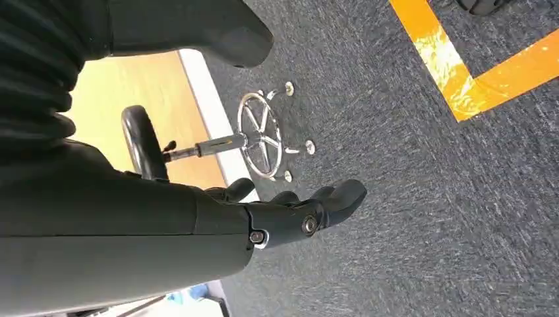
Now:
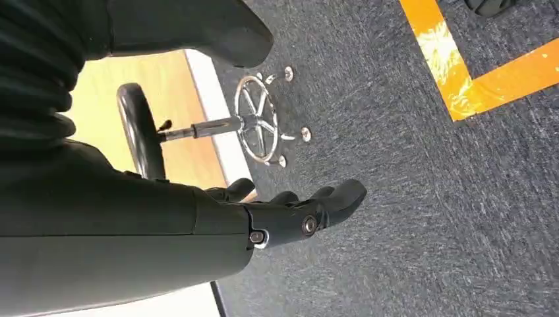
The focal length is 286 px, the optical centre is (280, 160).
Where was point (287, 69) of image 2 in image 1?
[288, 84]
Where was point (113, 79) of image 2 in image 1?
[118, 102]
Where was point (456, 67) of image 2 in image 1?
[456, 68]
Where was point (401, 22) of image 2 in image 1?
[397, 28]
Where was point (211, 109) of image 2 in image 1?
[214, 130]
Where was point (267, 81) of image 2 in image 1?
[269, 97]
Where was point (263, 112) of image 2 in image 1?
[266, 128]
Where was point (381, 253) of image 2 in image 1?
[395, 264]
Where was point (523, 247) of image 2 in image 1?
[545, 248]
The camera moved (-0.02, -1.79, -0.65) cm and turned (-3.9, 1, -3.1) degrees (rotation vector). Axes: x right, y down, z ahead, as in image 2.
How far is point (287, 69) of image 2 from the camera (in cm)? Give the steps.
In image 1: (288, 84)
Lens distortion: small
With the camera's turn undone = (288, 84) rotated by (3.9, -1, 3.1) degrees = (288, 63)
Disparity in y = 63 - 69 = -6 px, too small to triangulate
Depth ≈ 94.3 cm
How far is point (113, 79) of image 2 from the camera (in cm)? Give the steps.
In image 1: (118, 102)
Lens distortion: small
With the camera's turn undone = (118, 102) rotated by (3.9, -1, 3.1) degrees = (112, 72)
Disparity in y = 72 - 79 = -7 px, too small to triangulate
Depth ≈ 127.9 cm
